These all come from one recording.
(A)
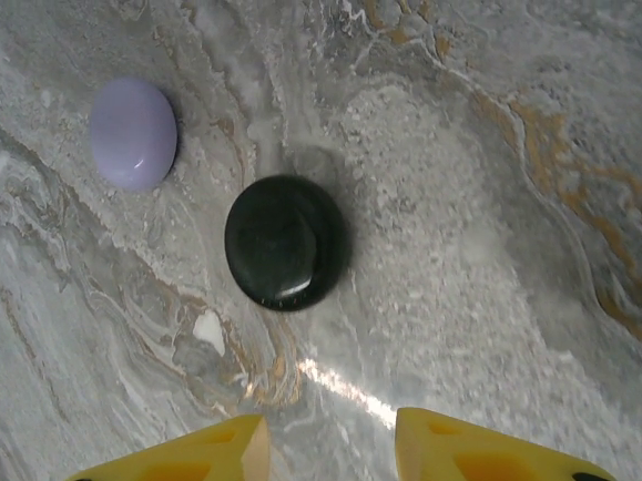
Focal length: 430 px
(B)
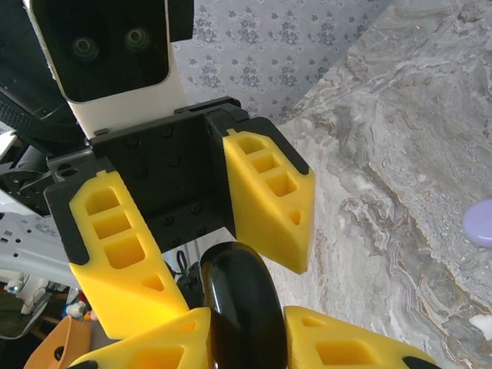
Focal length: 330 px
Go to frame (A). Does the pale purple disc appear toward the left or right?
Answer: left
